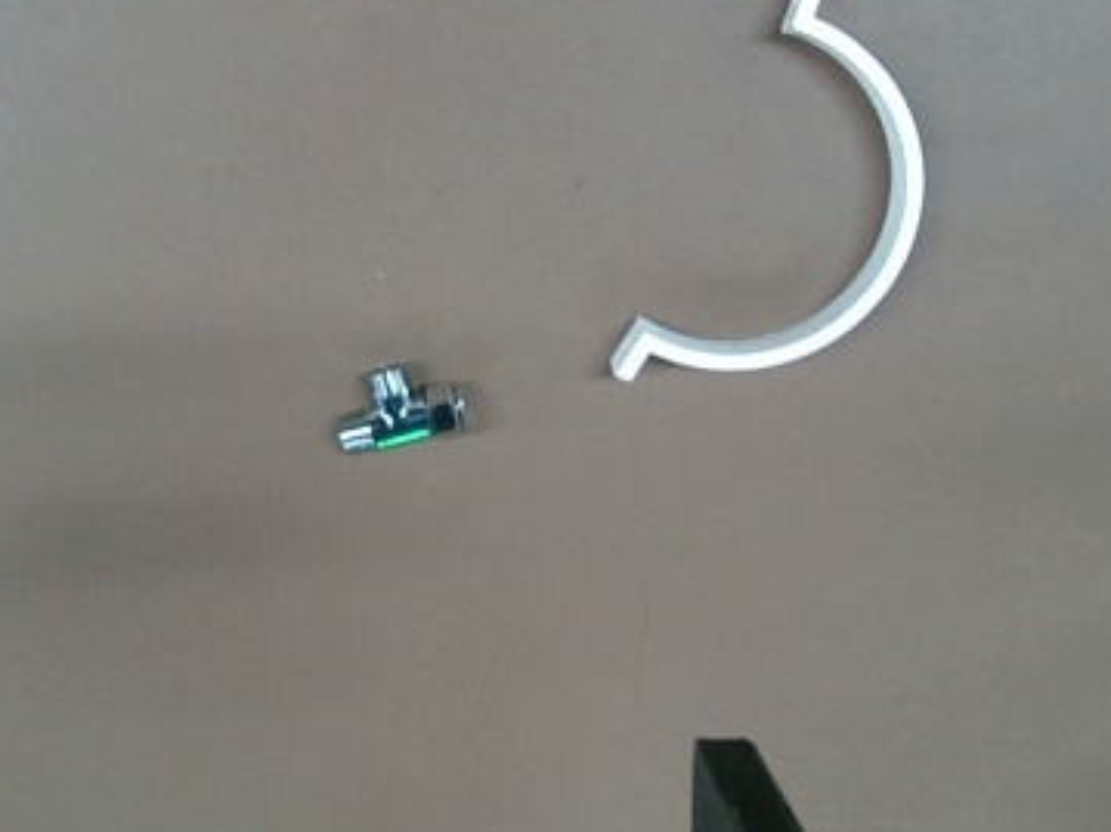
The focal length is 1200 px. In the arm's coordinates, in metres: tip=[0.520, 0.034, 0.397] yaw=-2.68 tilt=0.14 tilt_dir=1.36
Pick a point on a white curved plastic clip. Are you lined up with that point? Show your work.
White curved plastic clip: pixel (648, 338)
Going straight down, the gripper lands at: (476, 280)
Error right in the picture ≈ 0.078 m
Error up in the picture ≈ -0.025 m
Picture right, in the arm's axes = (cos(yaw), sin(yaw)) = (cos(-2.68), sin(-2.68)) = (-0.895, -0.445)
Picture up, in the arm's axes = (-sin(yaw), cos(yaw)) = (0.445, -0.895)
Move = error right × picture right + error up × picture up = 0.078 × (-0.895, -0.445) + (-0.025) × (0.445, -0.895) = (-0.081, -0.012) m
Goal = tip + move = (0.520, 0.034) + (-0.081, -0.012) = (0.439, 0.022) m
Length of the move = √((-0.081)² + (-0.012)²) = 0.082 m
Lined up (within 0.02 m)? 0.082 ≥ 0.02, so no
